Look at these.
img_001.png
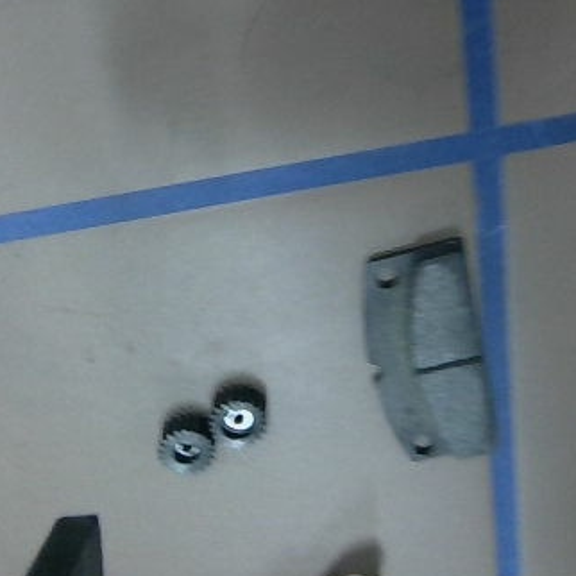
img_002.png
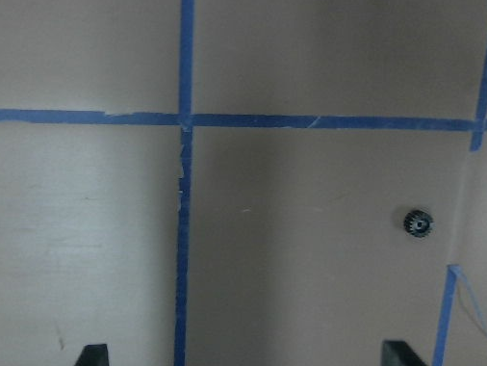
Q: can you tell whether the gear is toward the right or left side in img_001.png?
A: Left.
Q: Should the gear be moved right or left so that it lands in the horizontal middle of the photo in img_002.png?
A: Left.
